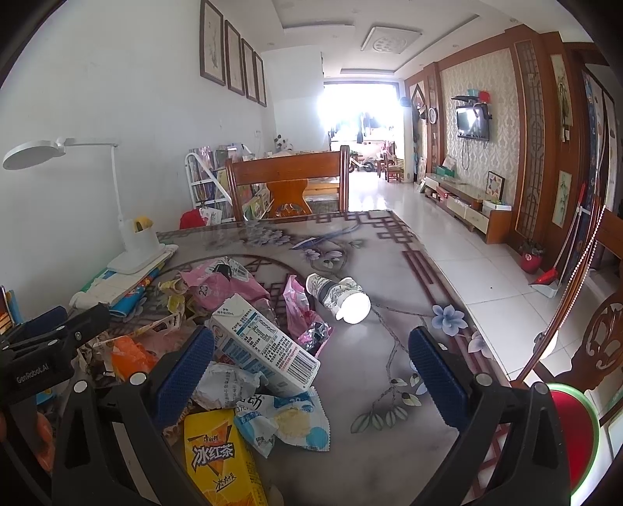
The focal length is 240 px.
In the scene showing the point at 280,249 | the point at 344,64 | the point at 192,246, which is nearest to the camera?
the point at 280,249

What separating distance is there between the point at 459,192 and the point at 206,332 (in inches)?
126.87

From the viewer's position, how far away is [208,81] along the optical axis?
3.794 ft

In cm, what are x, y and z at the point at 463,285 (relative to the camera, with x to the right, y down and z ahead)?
(113.2, 16.7, 151.8)

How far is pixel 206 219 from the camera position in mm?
1100

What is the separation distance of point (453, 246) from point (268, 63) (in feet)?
11.156

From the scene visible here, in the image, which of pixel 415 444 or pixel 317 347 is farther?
pixel 317 347

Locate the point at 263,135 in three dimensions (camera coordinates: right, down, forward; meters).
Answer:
(-0.607, -1.602, 2.664)

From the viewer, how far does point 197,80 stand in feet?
3.359

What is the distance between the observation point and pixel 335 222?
0.664 metres

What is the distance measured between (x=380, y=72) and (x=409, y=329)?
17.175 ft

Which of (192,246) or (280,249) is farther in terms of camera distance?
(192,246)

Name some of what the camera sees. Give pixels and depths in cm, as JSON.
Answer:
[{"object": "milk carton", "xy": [265, 346], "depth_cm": 20.5}, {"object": "tea carton", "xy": [218, 455], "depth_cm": 14.3}, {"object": "paper cup", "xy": [339, 298], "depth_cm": 30.3}, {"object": "wooden chair", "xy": [288, 183], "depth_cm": 75.9}, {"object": "blue wrapper", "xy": [284, 424], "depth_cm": 18.3}]

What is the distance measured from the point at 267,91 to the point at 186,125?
2.451 m

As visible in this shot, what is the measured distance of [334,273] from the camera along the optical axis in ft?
1.442

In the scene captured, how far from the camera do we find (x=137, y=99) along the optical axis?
594 millimetres

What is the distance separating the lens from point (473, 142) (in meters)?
2.378

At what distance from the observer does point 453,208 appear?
2652 mm
